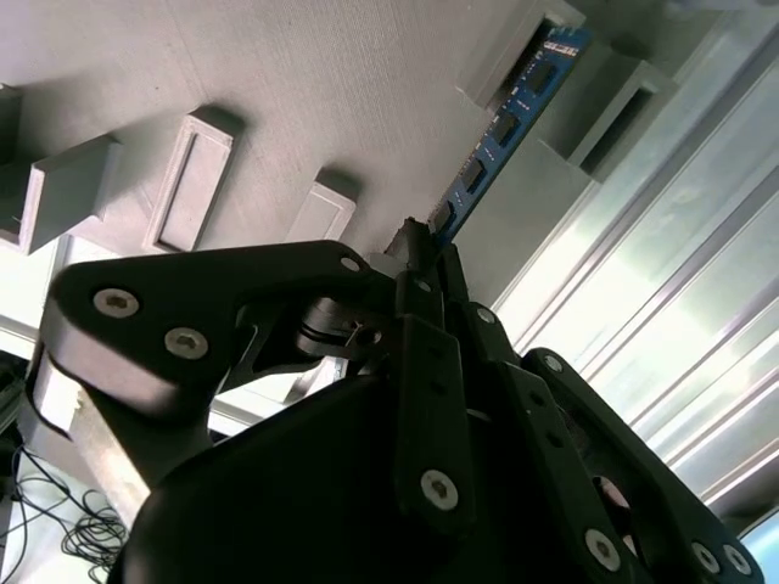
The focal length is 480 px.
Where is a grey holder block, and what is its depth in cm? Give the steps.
Position in the image: (209, 133)
Endpoints: (166, 173), (218, 192)
Apparent span = √((218 - 166)² + (192 - 173)²) = 55 px
Real span ≈ 1.9 cm
Distance = focal length · real span / apparent span = 480 · 1.9 / 55 = 16.6 cm
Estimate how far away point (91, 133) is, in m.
0.174
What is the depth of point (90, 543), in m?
1.528
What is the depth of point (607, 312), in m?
0.214
